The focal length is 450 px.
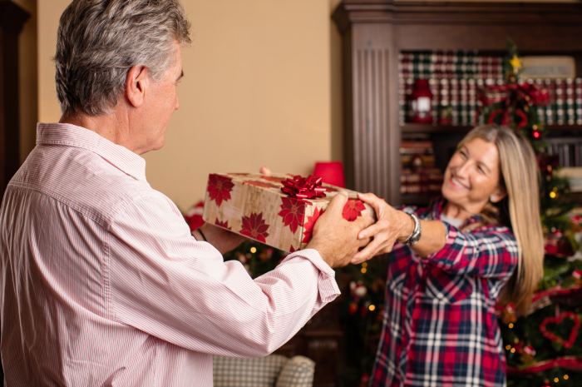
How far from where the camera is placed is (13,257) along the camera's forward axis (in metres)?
0.83

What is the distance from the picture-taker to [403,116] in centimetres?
315

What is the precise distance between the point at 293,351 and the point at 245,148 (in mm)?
1366

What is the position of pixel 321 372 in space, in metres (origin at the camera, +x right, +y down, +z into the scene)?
(0.18, 1.05, 2.64)

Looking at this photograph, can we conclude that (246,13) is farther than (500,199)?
Yes

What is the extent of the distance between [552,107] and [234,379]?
2.72m

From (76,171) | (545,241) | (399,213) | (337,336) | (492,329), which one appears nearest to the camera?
(76,171)

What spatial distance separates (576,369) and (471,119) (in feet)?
5.41

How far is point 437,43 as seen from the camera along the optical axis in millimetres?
3021

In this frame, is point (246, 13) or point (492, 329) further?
point (246, 13)

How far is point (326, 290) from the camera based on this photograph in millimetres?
913

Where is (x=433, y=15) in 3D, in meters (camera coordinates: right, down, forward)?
(0.95, -1.18, 2.98)

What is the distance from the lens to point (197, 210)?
2.72 m

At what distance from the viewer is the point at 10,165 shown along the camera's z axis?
3.10m

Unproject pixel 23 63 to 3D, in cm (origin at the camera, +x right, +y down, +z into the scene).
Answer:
(-190, -92, 320)

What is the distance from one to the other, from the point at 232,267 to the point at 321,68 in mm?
2523

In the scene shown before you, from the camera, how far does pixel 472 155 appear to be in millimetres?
1738

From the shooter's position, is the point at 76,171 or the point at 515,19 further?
the point at 515,19

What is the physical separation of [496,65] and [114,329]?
125 inches

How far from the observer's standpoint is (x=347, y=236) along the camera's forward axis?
1.11 metres

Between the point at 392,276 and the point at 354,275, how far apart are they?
92cm

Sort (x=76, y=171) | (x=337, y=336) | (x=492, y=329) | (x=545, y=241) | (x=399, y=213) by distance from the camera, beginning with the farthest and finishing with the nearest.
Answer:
(x=337, y=336), (x=545, y=241), (x=492, y=329), (x=399, y=213), (x=76, y=171)

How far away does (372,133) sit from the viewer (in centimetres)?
298
